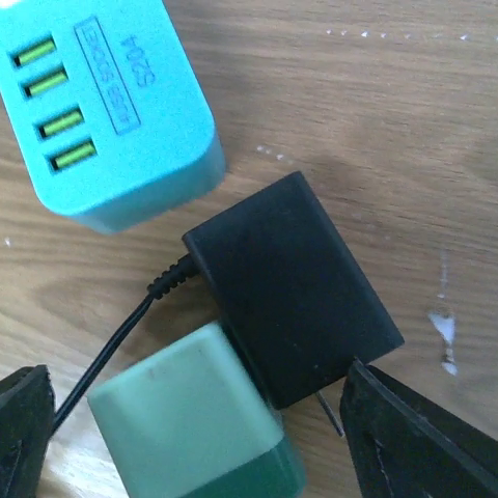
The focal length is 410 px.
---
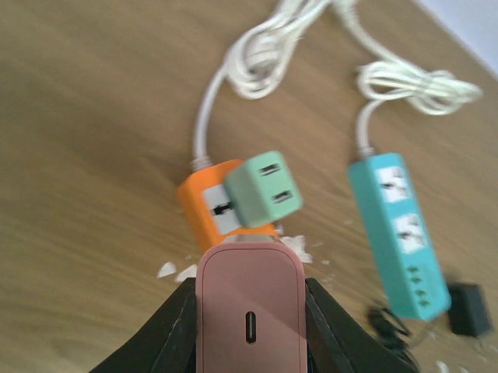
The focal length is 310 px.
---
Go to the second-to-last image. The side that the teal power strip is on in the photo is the left.
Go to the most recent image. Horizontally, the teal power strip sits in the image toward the right.
